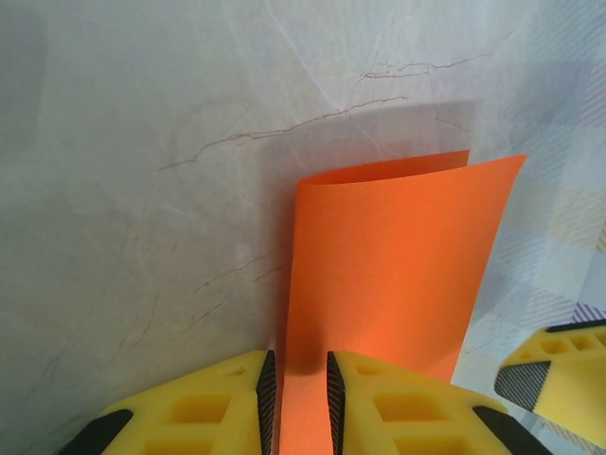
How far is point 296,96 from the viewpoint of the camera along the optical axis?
0.08 meters

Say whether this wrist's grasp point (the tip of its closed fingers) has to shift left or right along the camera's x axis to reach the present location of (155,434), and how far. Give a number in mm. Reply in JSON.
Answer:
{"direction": "left", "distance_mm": 23}

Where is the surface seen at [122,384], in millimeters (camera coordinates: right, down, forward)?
(-33, 29, 69)

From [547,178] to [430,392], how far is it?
218 mm

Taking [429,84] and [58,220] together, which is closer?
[58,220]

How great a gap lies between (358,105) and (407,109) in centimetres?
2.3

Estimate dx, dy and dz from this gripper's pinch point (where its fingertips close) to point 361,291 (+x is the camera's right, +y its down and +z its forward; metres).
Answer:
(0.017, -0.018, 0.011)

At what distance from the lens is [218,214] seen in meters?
0.07

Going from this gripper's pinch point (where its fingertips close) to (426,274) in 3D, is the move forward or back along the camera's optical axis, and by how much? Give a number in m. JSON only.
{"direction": "forward", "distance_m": 0.033}

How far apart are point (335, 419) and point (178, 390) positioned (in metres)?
0.04

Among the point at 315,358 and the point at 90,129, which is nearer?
the point at 90,129

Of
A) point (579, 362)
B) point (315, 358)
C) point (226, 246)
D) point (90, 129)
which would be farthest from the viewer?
point (579, 362)

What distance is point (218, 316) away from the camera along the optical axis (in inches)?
3.14

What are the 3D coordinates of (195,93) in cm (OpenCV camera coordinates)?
(-1.7, -2.3, 6.3)

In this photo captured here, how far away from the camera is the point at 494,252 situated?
0.649ft

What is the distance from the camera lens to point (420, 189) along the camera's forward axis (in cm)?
10.4

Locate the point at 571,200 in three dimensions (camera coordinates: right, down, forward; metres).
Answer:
(0.220, -0.023, 0.296)

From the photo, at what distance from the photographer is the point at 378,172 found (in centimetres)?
10.4

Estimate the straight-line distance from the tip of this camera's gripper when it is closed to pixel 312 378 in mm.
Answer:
14

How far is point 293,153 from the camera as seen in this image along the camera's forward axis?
8.1 centimetres

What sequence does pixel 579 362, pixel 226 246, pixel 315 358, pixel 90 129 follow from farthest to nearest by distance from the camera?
pixel 579 362
pixel 315 358
pixel 226 246
pixel 90 129

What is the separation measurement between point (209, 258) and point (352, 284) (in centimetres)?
4.2

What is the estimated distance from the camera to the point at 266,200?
8.0cm

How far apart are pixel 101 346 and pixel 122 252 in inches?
0.68

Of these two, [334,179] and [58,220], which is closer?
[58,220]

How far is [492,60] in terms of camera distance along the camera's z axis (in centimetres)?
13.4

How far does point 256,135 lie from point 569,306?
55.1 cm
